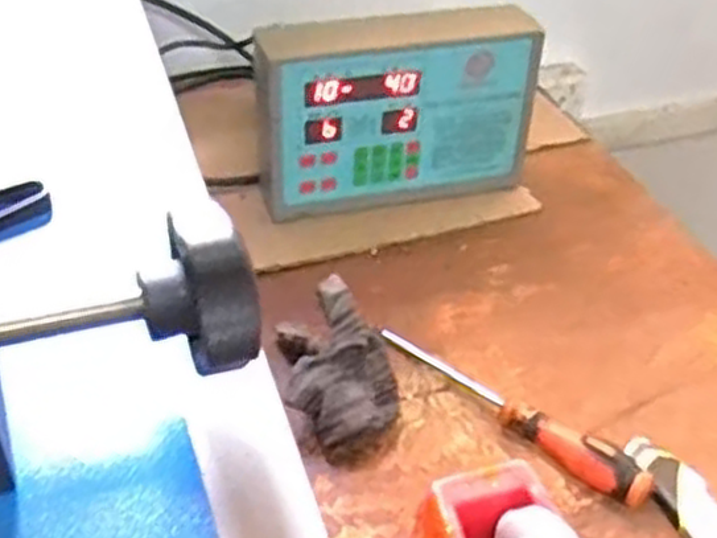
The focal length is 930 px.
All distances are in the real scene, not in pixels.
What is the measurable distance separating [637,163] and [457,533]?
93.7 cm

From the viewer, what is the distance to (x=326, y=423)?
58.8 cm

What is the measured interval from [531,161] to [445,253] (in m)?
0.16

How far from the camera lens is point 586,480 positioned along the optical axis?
57.9 cm

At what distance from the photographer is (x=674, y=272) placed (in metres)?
0.76

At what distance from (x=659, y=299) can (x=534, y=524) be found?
33.7 centimetres

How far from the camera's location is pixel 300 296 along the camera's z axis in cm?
70.4

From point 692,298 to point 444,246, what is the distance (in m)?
0.20

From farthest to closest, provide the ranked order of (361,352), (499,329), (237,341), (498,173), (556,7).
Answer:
(556,7), (498,173), (499,329), (361,352), (237,341)

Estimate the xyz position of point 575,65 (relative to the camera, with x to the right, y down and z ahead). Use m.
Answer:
(0.262, -0.246, 1.126)

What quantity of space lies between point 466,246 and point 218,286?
0.48 meters

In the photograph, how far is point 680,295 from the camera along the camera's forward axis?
29.04 inches

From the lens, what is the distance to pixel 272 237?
29.58 inches

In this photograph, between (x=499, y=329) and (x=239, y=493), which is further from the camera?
(x=499, y=329)

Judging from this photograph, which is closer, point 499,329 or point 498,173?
point 499,329

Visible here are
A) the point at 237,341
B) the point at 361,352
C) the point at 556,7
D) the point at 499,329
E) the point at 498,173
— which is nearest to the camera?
the point at 237,341

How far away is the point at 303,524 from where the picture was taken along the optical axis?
349 millimetres

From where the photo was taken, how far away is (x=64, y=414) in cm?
49.1

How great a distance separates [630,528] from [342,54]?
39.1cm

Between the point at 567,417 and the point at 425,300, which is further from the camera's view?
the point at 425,300

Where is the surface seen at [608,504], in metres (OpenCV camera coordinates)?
(0.155, 0.146, 0.580)

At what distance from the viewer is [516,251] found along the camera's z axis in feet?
2.52

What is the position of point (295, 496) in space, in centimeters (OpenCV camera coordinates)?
(-2.4, 8.7, 35.8)
